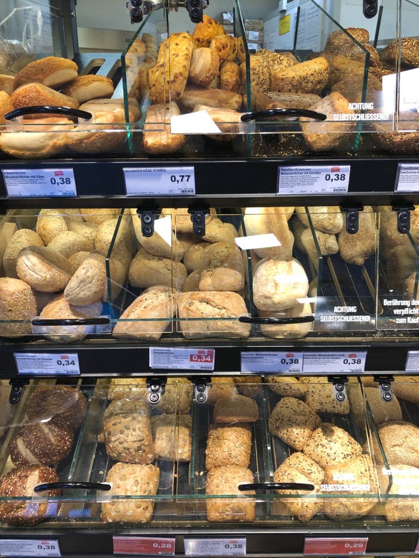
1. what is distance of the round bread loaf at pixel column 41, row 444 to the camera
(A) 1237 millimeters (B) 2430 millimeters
A
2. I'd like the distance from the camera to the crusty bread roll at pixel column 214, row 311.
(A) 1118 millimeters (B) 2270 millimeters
A
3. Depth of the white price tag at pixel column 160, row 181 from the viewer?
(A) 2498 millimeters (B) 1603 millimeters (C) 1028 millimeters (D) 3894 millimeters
C
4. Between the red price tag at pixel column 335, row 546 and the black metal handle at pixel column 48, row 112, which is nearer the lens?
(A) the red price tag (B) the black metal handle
B
